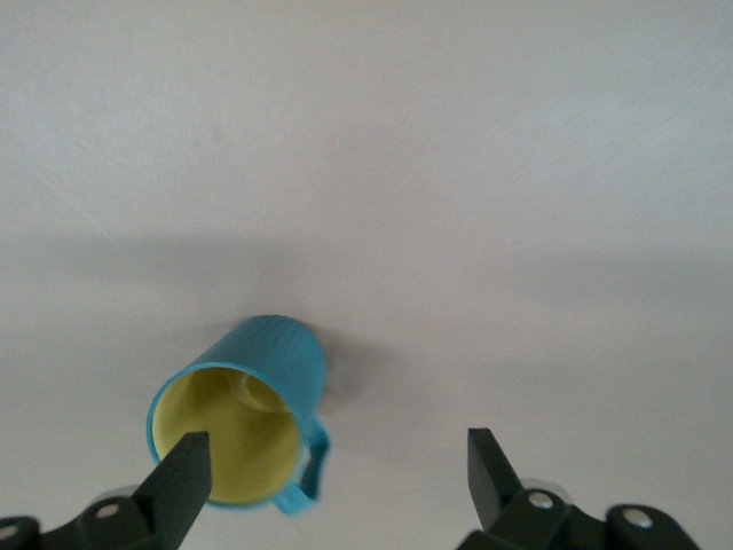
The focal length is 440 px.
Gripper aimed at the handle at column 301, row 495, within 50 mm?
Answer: no
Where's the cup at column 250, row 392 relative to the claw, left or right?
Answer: Left!
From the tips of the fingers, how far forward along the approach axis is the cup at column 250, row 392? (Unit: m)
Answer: The cup at column 250, row 392 is 0.136 m ahead.
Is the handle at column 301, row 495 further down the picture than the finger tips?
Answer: Yes.
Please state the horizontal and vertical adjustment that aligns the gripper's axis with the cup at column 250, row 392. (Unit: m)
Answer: It's 0.069 m to the left and 0.035 m down in the gripper's frame.
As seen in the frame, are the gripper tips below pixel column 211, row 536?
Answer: No.
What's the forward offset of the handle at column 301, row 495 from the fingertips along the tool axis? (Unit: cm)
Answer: Roughly 9.8 cm ahead of the tips.
